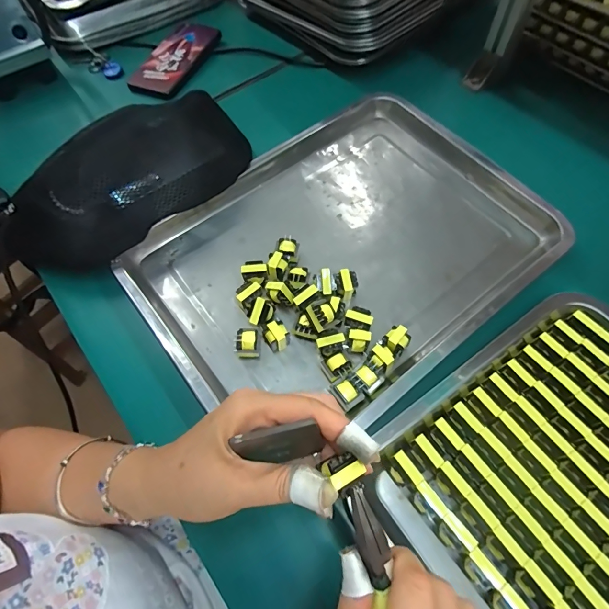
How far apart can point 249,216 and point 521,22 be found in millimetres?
415

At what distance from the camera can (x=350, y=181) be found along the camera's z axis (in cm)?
44.0

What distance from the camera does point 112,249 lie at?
361 millimetres

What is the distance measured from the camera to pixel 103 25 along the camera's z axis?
1.954ft

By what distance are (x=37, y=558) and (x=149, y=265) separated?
9.96 inches

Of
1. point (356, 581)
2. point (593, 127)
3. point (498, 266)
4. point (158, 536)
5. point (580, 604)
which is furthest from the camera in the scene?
point (593, 127)

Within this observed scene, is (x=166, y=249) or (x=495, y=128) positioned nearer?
(x=166, y=249)

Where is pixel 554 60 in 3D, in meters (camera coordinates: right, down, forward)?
(0.349, -0.340, 0.524)

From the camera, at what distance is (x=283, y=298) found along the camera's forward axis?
0.344m

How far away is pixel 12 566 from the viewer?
20.0cm

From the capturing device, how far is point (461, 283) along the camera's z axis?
14.60 inches

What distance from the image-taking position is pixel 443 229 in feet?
1.318

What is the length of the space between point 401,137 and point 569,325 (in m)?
0.295

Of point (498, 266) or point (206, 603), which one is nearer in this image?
point (206, 603)

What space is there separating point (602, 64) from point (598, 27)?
0.044 metres

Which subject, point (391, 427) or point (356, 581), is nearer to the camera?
point (356, 581)

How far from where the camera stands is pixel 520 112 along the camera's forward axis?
52.1 cm

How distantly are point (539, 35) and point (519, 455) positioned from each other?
1.862 ft

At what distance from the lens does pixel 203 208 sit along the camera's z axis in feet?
1.296

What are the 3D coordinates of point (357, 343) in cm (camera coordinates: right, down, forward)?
(4.5, 3.3, 32.4)

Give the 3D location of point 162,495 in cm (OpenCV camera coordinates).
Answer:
(-8.4, 11.2, 22.2)

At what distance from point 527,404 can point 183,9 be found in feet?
2.554

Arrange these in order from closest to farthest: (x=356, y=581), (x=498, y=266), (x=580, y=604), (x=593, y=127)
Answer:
1. (x=356, y=581)
2. (x=580, y=604)
3. (x=498, y=266)
4. (x=593, y=127)
